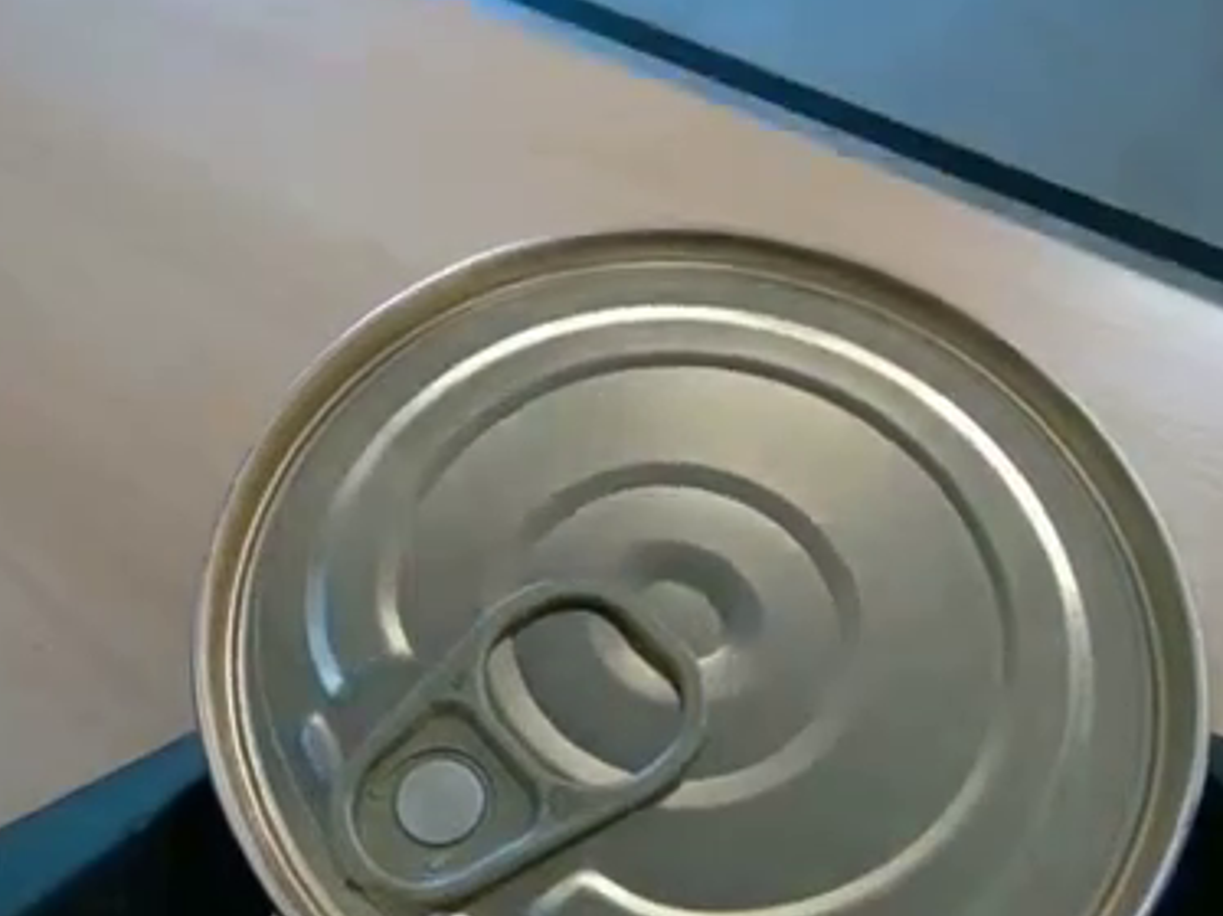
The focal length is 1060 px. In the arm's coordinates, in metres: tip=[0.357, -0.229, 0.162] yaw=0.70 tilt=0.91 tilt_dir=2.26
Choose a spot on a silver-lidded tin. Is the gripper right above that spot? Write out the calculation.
Silver-lidded tin: at (701, 646)
Spot straight below the gripper: (698, 746)
Error right in the image ≈ -0.001 m
Error up in the image ≈ 0.000 m
Image right, in the arm's axes = (cos(yaw), sin(yaw)) = (cos(0.70), sin(0.70)) = (0.765, 0.644)
Image up, in the arm's axes = (-sin(yaw), cos(yaw)) = (-0.644, 0.765)
Move = error right × image right + error up × image up = -0.001 × (0.765, 0.644) + 0.000 × (-0.644, 0.765) = (-0.001, -0.001) m
New position = tip + move = (0.357, -0.229) + (-0.001, -0.001) = (0.356, -0.230) m
Distance to move = √((-0.001)² + (-0.001)²) = 0.001 m
Lined up (within 0.02 m)? 0.001 < 0.02, so yes
